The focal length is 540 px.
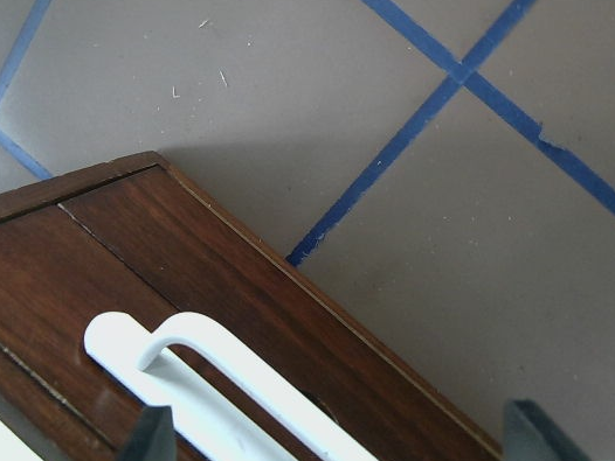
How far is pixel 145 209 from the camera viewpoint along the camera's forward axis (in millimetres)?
301

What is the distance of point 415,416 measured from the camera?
1.066ft

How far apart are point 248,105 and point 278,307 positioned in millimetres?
127

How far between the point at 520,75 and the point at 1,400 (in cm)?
28.3

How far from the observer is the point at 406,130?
1.047 ft

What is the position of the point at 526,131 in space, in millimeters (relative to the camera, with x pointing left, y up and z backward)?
(-122, 55, -303)

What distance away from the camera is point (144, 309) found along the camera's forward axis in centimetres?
24.1

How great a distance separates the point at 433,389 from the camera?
1.182ft

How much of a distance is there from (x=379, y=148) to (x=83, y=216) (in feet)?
0.56

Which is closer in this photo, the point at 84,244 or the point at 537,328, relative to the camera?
the point at 84,244

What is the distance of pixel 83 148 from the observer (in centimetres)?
37.8

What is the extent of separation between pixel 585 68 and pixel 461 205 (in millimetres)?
97

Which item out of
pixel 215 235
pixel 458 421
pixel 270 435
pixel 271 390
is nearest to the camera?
pixel 271 390

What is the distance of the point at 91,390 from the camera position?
0.19 meters

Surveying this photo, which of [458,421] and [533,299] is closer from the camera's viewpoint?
[533,299]

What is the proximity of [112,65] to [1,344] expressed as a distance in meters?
0.23

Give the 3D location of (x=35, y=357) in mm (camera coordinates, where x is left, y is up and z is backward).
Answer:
(95, -45, -189)

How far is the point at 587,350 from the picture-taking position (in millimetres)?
331

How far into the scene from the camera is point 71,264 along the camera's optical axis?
9.19 inches

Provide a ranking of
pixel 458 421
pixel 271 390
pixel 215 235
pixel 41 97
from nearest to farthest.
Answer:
pixel 271 390 < pixel 215 235 < pixel 458 421 < pixel 41 97

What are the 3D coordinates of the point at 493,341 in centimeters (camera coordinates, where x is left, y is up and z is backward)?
(-11.6, -6.9, -34.4)

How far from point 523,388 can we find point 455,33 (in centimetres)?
22.1

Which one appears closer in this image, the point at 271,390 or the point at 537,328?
the point at 271,390
